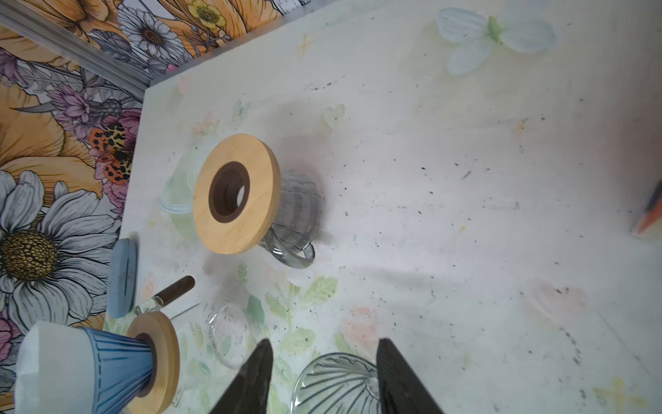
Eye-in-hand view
Before grasping, in my camera's picture, do I need to go up or down to point straight at the wooden lid at (240,164)?
Answer:
Up.
Depth of the wooden lid at (240,164) from the viewer?
Answer:
24.1 cm.
How far to the side of the end effector does the wooden lid at (240,164) lie?
Answer:
8.5 cm left.
